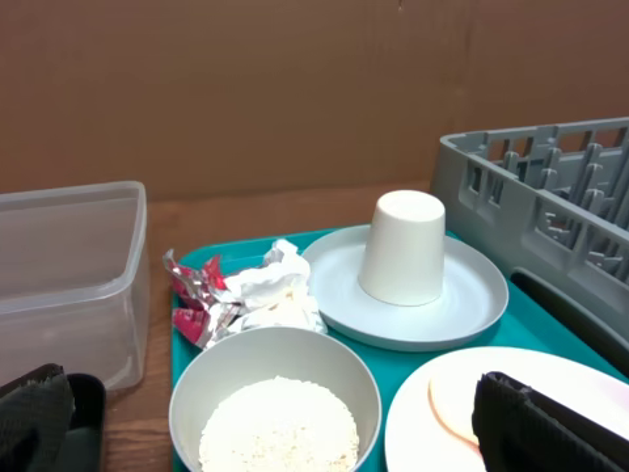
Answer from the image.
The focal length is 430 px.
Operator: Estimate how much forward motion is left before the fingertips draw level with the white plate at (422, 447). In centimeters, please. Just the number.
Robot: 10.0
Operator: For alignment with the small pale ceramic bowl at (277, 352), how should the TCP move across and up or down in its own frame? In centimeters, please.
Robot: 0.2 to the right, 13.0 down
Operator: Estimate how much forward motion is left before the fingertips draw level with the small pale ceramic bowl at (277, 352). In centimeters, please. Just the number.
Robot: 16.1
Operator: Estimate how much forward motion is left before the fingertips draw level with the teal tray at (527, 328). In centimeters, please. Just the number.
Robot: 21.2
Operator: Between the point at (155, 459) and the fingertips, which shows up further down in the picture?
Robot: the point at (155, 459)
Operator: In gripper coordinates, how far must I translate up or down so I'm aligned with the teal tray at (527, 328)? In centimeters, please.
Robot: 15.0 down
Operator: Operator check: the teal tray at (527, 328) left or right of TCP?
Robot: right
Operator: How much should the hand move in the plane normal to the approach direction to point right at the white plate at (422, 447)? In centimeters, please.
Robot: 8.9 to the right, 15.0 down
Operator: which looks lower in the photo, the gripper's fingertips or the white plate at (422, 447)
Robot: the white plate at (422, 447)
